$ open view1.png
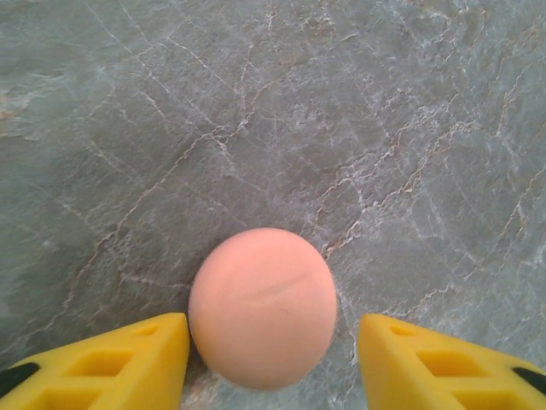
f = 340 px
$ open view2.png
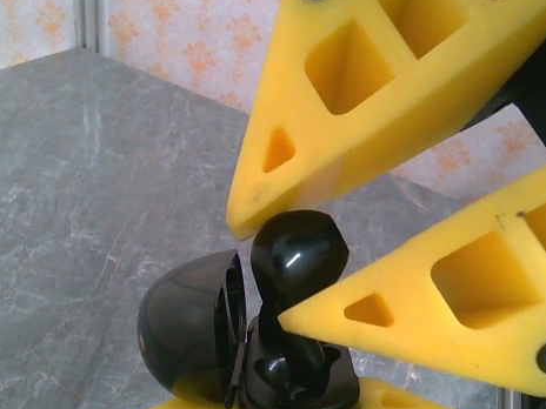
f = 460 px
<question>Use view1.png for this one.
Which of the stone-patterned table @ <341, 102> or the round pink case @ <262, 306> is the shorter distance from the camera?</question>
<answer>The round pink case</answer>
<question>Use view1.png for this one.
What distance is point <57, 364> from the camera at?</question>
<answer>2.4 inches</answer>
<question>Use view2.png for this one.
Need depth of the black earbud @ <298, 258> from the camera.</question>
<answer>2.8 inches</answer>
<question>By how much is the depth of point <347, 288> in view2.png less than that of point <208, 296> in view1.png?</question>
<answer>1.2 inches</answer>
